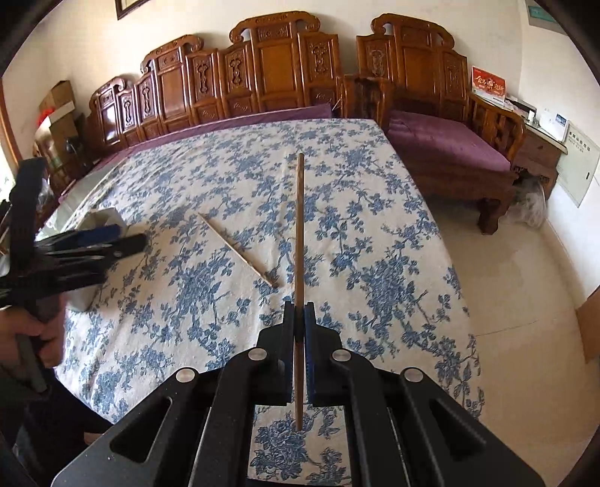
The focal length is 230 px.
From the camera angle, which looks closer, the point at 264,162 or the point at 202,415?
the point at 202,415

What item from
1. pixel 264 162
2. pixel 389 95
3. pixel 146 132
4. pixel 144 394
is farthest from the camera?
pixel 146 132

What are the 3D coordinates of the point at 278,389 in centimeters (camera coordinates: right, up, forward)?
(-0.7, -4.5, 6.7)

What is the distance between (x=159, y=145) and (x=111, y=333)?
128.5cm

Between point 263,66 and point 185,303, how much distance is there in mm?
1342

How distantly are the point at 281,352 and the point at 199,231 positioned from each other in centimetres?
30.6

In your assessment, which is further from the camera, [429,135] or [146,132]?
[146,132]

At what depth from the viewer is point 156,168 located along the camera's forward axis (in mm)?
547

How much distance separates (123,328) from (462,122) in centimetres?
166.9

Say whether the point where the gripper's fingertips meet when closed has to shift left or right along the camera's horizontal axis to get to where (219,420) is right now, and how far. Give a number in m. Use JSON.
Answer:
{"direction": "left", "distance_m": 0.023}

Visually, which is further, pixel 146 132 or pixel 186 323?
pixel 146 132

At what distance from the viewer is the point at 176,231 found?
34.7 cm

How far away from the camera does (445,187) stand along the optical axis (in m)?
0.762

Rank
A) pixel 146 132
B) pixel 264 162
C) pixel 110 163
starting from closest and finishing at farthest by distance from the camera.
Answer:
pixel 264 162
pixel 110 163
pixel 146 132

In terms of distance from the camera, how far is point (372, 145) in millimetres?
482

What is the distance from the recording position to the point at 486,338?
622 mm

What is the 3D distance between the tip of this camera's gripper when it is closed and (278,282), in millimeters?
138

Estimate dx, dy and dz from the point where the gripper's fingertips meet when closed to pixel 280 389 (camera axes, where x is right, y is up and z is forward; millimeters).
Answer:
(-7, -9, -62)

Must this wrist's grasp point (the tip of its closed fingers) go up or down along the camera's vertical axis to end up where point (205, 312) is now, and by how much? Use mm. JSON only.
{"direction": "down", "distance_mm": 32}

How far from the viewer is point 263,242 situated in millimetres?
309

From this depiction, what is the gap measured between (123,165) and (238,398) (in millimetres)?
971

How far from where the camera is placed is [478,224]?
0.978m

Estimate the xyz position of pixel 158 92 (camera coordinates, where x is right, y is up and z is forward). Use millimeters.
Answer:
(-954, 1091, 1068)

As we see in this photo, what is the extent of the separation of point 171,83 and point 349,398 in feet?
5.707

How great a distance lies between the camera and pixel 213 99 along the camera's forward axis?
1.116 metres

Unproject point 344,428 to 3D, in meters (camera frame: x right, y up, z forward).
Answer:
(0.040, -0.153, 0.156)

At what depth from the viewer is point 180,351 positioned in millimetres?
215
